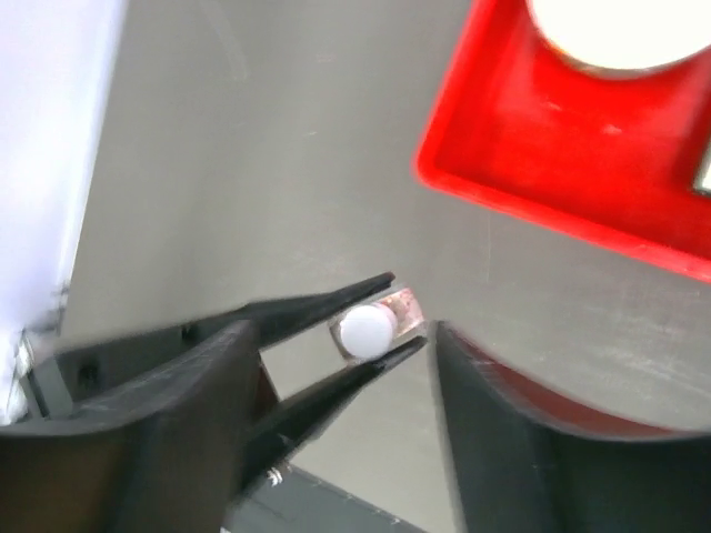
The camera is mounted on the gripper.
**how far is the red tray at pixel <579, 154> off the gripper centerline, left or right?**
Right: 8.2 inches.

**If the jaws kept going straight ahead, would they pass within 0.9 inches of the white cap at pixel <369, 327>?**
Yes.

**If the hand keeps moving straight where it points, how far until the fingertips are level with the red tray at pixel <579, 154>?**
10.0 inches.

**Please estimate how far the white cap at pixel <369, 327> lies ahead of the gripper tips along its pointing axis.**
0.2 inches.

